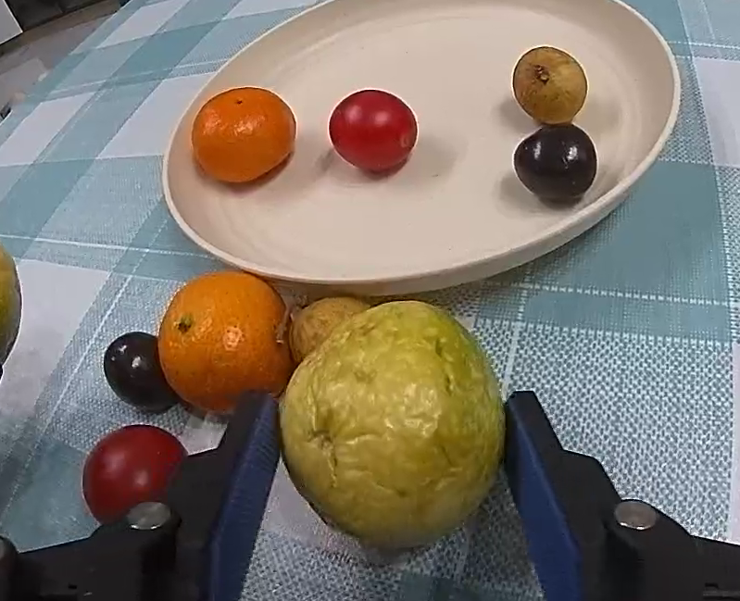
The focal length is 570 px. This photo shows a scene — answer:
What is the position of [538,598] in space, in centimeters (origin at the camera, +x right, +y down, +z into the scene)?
(3.9, 7.1, 11.7)

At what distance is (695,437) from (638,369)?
2.6cm

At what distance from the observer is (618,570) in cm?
6.9

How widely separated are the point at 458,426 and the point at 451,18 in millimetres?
235

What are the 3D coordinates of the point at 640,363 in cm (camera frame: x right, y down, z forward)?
(7.5, 1.8, 14.5)

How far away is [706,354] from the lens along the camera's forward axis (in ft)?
0.460

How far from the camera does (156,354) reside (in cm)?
16.9

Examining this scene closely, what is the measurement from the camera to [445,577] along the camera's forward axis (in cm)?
12.7

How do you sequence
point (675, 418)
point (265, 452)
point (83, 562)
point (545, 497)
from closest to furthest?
point (83, 562)
point (545, 497)
point (265, 452)
point (675, 418)

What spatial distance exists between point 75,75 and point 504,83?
15.26 inches

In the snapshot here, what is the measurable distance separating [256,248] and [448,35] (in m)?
0.152

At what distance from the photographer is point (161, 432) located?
14.8 cm

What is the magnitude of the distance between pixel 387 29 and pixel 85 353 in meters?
0.216

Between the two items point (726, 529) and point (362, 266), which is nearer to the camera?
point (726, 529)

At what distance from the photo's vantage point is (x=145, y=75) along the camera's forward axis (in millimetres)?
365

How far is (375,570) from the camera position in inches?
5.20

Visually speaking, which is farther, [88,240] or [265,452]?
[88,240]

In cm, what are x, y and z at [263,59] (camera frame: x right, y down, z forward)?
(-5.6, -12.3, 27.0)

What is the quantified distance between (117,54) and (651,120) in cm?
42.7

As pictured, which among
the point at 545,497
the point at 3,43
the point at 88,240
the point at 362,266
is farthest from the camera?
the point at 3,43

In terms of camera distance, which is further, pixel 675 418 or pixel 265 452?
pixel 675 418

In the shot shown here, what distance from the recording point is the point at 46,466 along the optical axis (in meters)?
0.178

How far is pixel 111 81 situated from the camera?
1.250 feet
